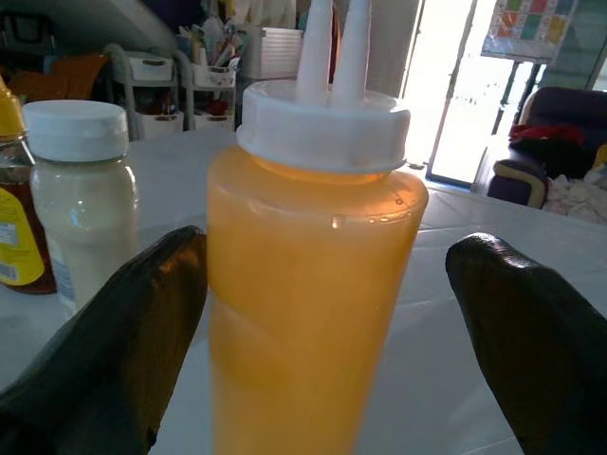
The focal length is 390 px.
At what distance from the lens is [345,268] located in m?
0.077

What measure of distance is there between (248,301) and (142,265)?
24 millimetres

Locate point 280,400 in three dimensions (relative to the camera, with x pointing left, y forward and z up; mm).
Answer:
(5, 96, -44)

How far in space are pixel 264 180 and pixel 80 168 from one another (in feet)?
0.441

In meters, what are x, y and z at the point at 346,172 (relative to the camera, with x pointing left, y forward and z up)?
(-0.009, 0.073, 0.010)

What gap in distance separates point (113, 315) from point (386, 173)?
5.8 centimetres

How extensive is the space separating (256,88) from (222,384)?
7.6 centimetres

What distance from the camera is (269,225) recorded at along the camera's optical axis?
73mm

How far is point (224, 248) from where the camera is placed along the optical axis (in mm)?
83

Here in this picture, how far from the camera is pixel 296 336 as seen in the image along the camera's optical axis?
85 millimetres

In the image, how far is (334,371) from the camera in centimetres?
9.3

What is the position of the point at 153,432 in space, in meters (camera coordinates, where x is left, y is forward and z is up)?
(0.028, 0.071, -0.039)

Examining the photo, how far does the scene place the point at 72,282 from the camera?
0.183 meters

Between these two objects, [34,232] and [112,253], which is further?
[34,232]

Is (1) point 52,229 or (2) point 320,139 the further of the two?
(1) point 52,229

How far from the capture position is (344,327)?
86mm

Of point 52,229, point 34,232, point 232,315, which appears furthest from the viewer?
point 34,232

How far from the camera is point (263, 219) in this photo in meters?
0.073

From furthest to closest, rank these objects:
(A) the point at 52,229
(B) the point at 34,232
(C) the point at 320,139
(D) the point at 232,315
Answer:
(B) the point at 34,232
(A) the point at 52,229
(D) the point at 232,315
(C) the point at 320,139

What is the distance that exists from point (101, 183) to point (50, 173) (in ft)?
0.067

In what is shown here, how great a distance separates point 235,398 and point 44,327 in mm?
203

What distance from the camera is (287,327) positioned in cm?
8.5

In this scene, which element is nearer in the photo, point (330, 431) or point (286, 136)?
point (286, 136)
